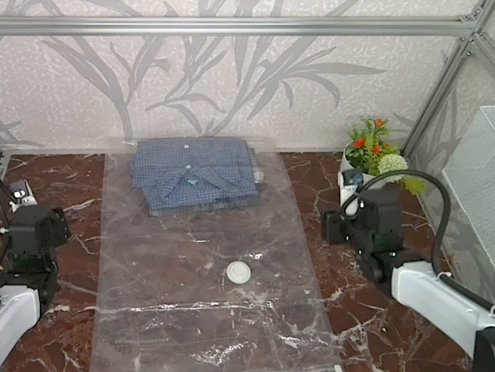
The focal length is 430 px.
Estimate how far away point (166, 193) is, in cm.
108.6
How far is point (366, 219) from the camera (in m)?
0.713
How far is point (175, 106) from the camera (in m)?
1.154
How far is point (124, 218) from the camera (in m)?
1.084
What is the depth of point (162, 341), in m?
0.888
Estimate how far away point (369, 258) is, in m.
0.682
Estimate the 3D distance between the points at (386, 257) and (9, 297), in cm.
55.7
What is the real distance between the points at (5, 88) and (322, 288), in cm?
90.8
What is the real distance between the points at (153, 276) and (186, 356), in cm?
19.9
